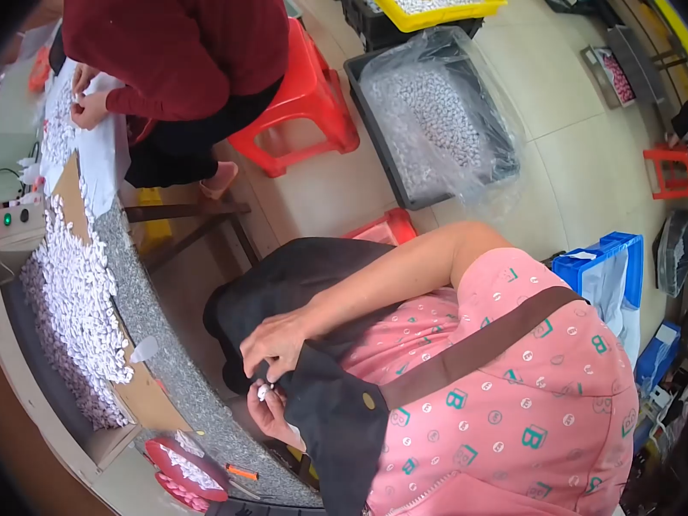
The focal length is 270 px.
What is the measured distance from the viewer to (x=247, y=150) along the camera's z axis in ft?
2.210

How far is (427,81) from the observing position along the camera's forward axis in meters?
0.792

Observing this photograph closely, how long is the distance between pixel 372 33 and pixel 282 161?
0.567 metres

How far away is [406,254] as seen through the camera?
0.290m

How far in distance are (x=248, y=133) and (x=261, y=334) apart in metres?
0.503

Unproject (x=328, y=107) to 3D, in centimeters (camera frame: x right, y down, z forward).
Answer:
(-4.6, -40.7, 63.5)

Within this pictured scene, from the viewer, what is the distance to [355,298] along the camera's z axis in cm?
29.6

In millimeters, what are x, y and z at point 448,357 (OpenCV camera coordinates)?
(74, 71, 169)

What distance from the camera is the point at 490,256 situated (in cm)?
21.6

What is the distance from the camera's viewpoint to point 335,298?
0.306 meters

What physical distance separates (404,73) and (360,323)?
91.1 centimetres

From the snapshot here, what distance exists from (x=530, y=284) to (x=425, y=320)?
138 mm

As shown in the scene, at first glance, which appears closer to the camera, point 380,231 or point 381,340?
point 381,340

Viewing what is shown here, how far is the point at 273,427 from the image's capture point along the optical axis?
323mm

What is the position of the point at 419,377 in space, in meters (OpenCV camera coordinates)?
(0.053, 0.086, 0.170)

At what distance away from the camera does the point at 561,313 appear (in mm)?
134

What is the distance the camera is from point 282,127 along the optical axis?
938mm

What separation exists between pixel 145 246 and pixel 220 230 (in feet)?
1.388

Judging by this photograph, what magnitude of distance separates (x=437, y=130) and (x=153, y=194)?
1294mm
